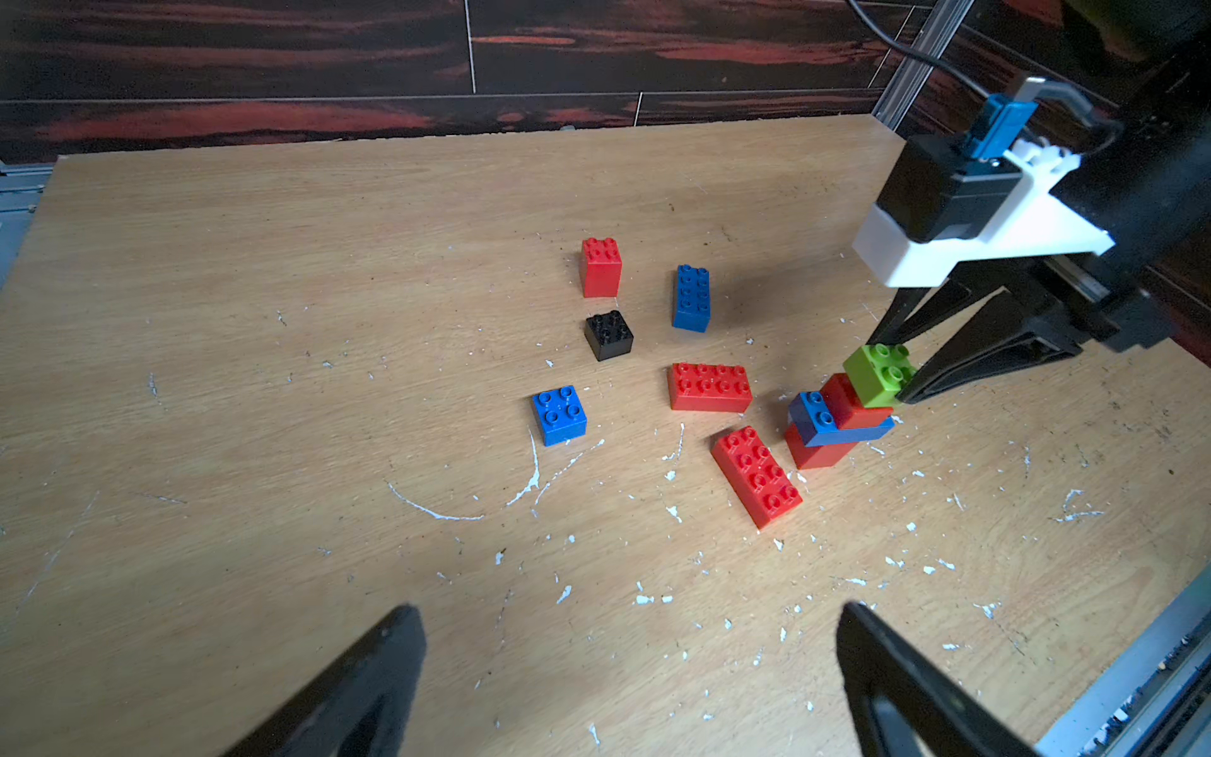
Prompt: Guess how far the blue brick near (557, 405) is from the lens. Reply in plain English.
Response: Estimated at 30.6 centimeters.

Prompt: open gripper how much for the red brick near (704, 387)? Reply in plain English.
Response: Approximately 3.6 centimeters.

Prompt: Work out how far the black square near (607, 332) is from the camera's viewpoint. Reply in plain English.
Response: It's roughly 35.3 centimeters from the lens.

